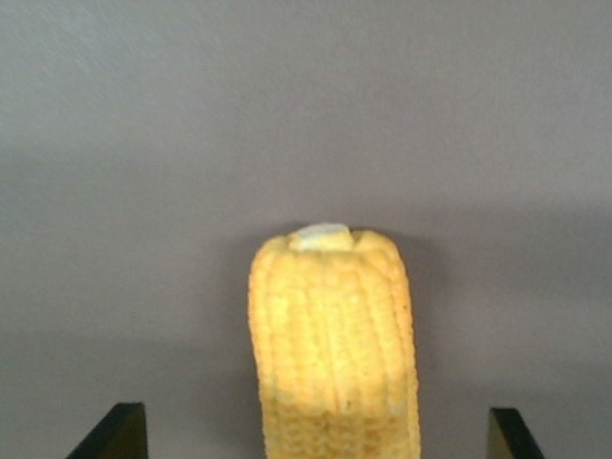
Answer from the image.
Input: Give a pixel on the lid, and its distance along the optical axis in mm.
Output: No lid in view, so I can't say.
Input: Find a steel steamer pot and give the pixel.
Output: This image doesn't seem to have a steel steamer pot in it.
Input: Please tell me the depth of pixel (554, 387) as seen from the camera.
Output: Approximately 204mm
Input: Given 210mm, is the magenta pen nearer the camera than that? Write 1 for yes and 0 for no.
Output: This photo doesn't show any magenta pen.
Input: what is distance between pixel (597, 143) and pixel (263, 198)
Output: Approximately 116mm
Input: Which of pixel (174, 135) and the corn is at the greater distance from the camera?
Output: Pixel (174, 135)
